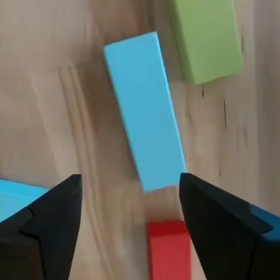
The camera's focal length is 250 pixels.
What movement along the gripper's own three axes takes its tips to the long teal block at pixel (x=143, y=110)? A rough figure will do. Answer: 1 centimetre right, then 2 centimetres up, then 4 centimetres forward
